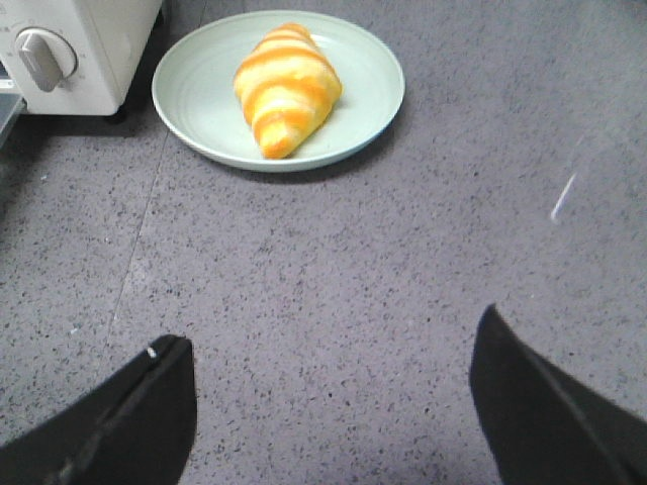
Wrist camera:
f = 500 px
What is the depth value of the spot at pixel (489, 387)?
104mm.
What is the depth value of the spot at pixel (143, 68)?
444mm.
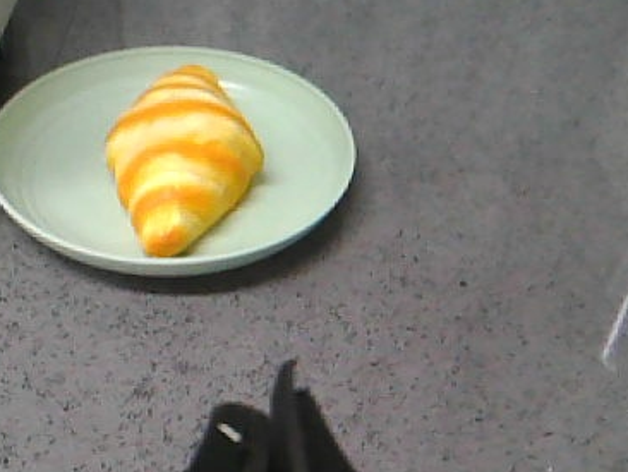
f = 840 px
What is the depth value of the spot at pixel (405, 36)?
610mm.
What is the depth value of the spot at pixel (376, 270)?
427mm.
